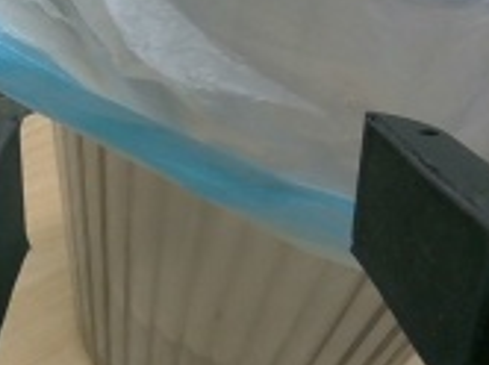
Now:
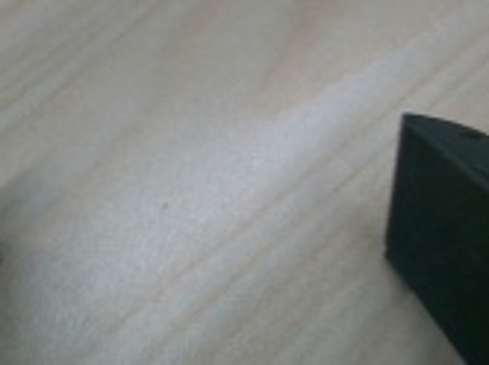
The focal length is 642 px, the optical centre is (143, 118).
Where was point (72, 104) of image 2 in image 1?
out of view
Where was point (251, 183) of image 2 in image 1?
out of view
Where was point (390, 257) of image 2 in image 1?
on the gripper
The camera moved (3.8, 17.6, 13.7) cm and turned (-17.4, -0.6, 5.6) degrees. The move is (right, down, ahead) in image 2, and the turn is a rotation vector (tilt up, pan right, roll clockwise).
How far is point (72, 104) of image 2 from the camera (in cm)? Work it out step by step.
Match in image 1: out of view, so can't triangulate
Depth ≈ 12.1 cm
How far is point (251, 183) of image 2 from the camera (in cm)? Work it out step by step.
Match in image 1: out of view, so can't triangulate
Depth ≈ 11.3 cm
